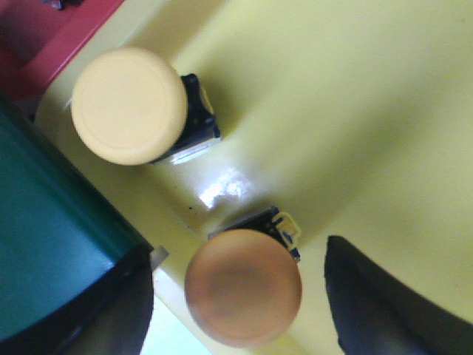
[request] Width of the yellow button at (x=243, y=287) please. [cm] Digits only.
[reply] 3.8
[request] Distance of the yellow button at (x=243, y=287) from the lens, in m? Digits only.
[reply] 0.112
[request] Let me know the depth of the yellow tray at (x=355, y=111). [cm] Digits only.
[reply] 18.7
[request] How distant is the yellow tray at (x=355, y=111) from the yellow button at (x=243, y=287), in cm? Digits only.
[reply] 11.6
